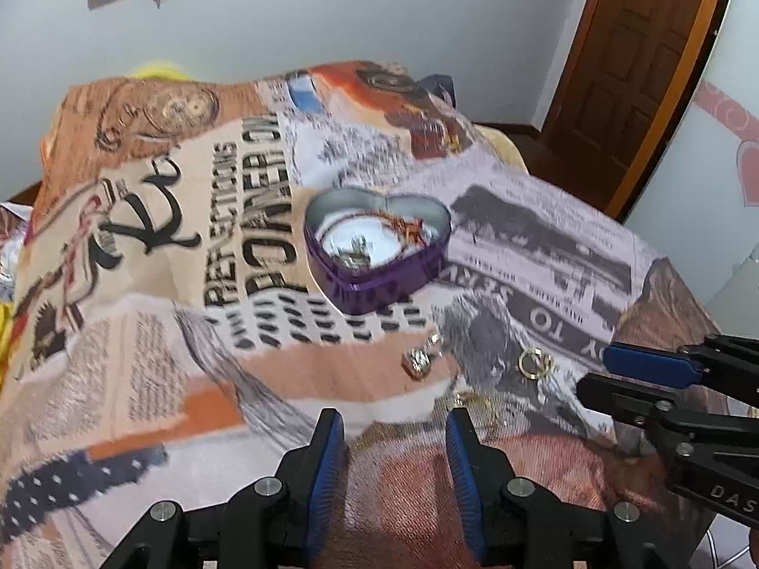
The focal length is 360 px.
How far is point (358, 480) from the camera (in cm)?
13.7
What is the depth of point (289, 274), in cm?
23.2
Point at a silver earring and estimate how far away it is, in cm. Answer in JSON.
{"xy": [419, 359], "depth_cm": 19.4}
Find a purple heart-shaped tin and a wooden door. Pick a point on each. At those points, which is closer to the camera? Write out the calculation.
Purple heart-shaped tin: pixel (378, 289), depth ≈ 20.9 cm
Wooden door: pixel (630, 69), depth ≈ 116.4 cm
Depths: 20.9 < 116.4
Closer to the camera: purple heart-shaped tin
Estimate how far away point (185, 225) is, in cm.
24.2
